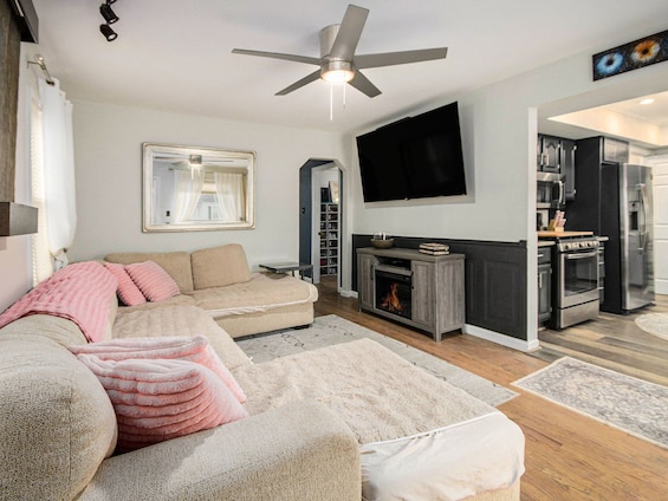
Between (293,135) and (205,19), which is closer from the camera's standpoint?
(205,19)

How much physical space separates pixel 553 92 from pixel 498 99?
0.52m

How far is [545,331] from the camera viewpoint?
12.6 ft

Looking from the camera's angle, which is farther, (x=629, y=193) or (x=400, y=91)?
(x=629, y=193)

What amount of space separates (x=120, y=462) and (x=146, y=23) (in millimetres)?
2521

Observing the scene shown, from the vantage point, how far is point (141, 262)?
357 cm

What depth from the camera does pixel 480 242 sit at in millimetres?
3683

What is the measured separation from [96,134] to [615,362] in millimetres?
5381

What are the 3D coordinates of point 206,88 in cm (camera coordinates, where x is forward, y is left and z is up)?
(339, 122, 155)

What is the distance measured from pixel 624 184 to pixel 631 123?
44.2 inches

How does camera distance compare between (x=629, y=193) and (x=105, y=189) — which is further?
(x=629, y=193)

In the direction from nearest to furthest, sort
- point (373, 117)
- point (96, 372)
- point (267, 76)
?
point (96, 372)
point (267, 76)
point (373, 117)

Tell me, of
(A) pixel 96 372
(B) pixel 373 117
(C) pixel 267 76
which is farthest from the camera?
(B) pixel 373 117

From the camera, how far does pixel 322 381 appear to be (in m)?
1.52

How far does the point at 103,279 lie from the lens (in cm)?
245

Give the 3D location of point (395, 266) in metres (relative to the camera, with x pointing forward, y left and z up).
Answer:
(4.25, -0.72, -0.19)

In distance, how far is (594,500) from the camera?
1.57 metres

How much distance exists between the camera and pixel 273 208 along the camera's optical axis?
489 cm

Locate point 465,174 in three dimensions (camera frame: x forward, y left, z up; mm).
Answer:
(3771, -1357, 792)

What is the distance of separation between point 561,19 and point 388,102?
6.02ft

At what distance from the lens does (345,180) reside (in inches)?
218

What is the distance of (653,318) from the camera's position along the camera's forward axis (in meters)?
4.36

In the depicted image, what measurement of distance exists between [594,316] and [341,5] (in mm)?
4236
